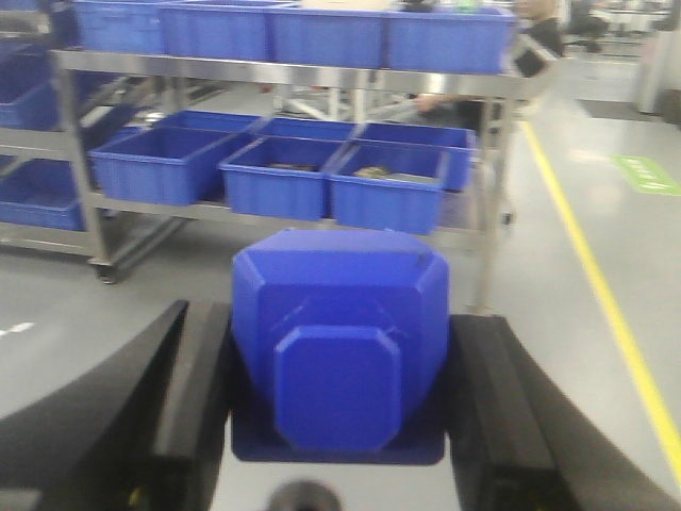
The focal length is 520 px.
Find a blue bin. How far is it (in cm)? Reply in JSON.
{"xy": [338, 318], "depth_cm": 9.5}
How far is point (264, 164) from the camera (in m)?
1.99
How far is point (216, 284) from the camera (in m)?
2.04
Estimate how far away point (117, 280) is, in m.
2.05
